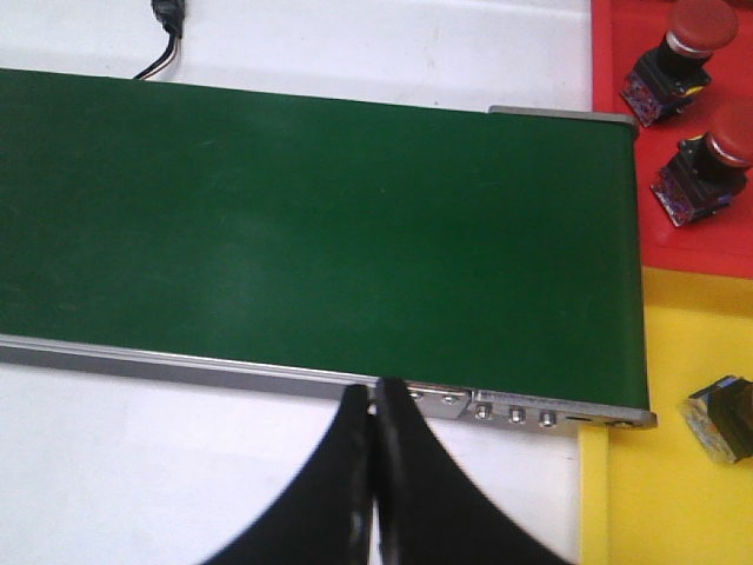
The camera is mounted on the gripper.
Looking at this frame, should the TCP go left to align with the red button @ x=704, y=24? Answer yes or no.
no
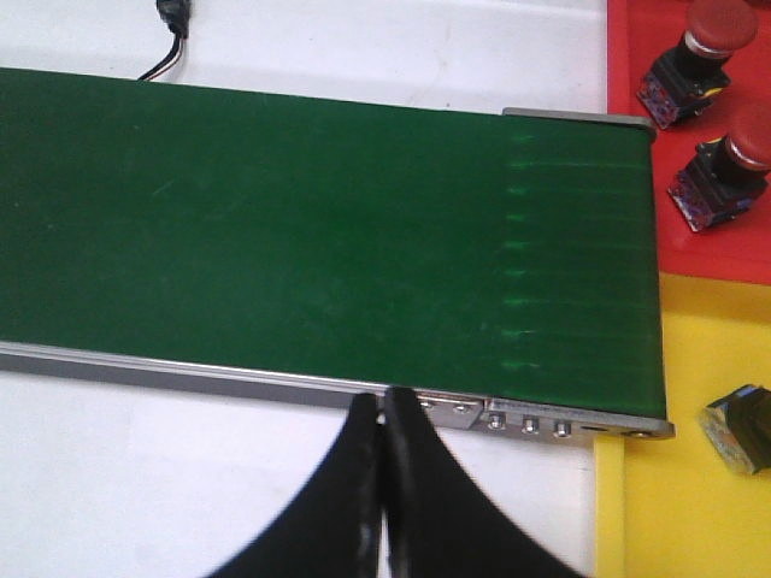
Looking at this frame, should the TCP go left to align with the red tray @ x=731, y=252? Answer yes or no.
no
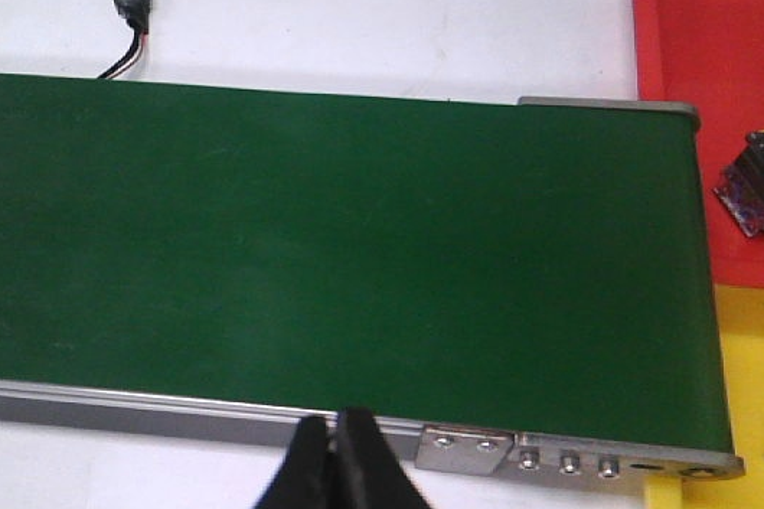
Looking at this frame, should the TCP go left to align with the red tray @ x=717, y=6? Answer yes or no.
no
